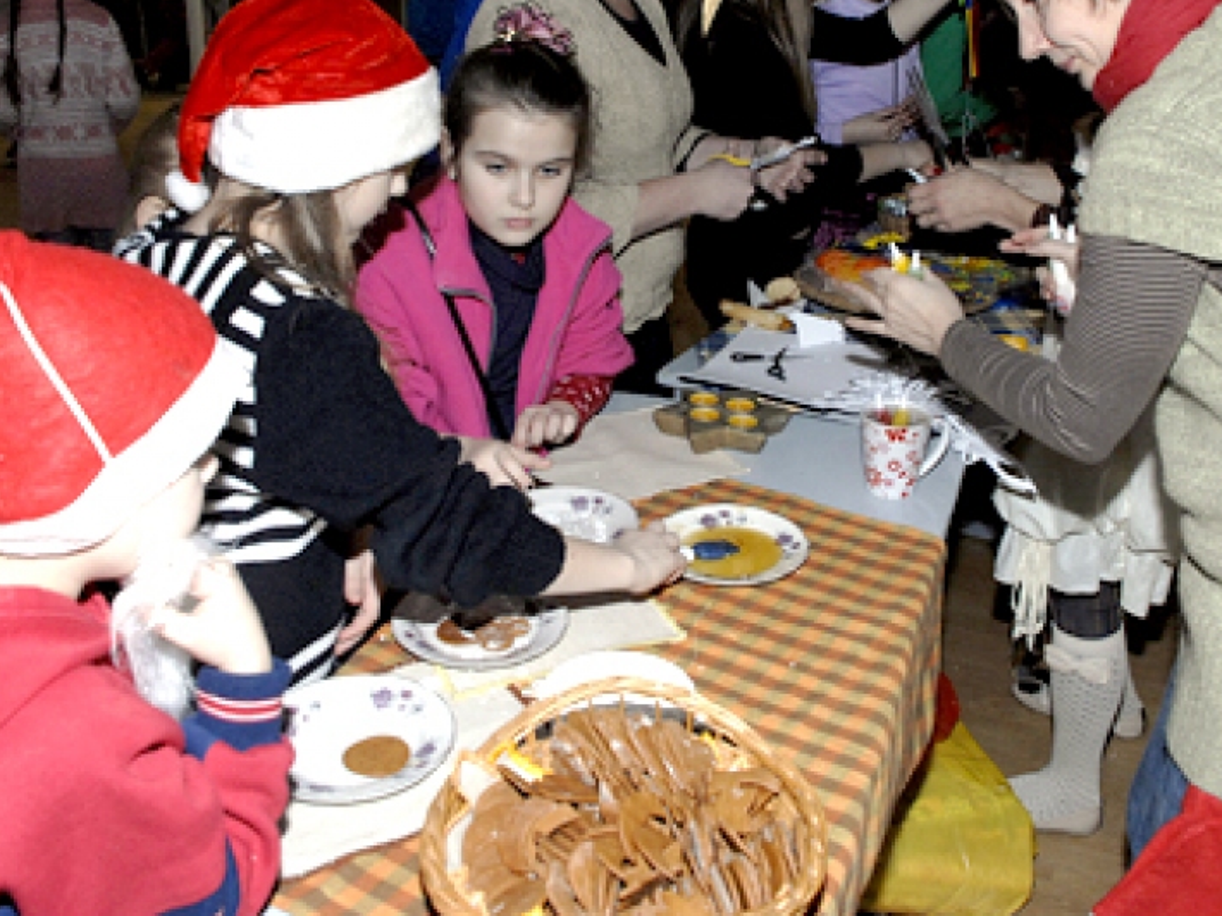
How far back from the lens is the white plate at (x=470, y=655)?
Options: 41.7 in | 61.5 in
61.5 in
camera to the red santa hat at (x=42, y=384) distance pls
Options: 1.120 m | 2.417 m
1.120 m
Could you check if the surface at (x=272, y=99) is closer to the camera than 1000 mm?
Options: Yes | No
No
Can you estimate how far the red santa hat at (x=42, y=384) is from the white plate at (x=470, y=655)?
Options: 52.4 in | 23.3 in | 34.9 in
23.3 in
